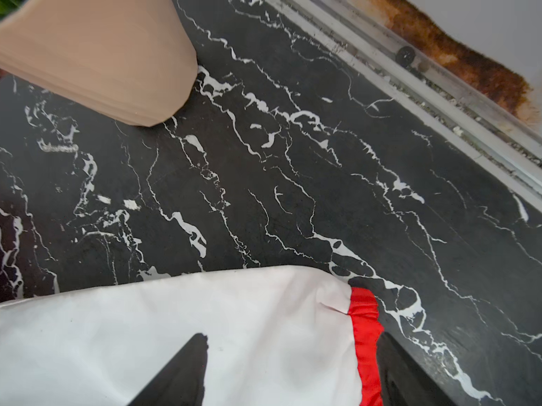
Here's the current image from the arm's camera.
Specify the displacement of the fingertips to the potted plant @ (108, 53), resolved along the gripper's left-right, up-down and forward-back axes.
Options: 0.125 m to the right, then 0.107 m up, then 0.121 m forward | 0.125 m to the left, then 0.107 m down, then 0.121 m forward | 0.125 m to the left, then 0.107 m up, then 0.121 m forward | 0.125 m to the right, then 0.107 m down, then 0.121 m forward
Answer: 0.125 m to the left, then 0.107 m up, then 0.121 m forward
